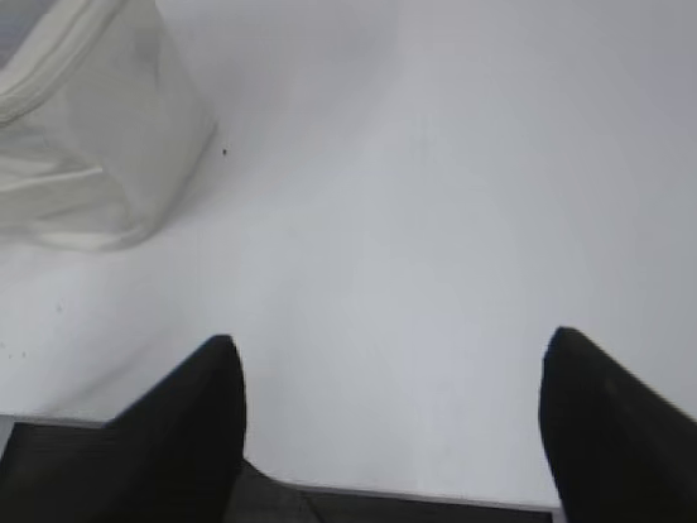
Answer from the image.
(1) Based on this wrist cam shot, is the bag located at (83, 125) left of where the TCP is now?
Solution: Yes
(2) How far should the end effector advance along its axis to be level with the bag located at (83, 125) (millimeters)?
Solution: ~230 mm
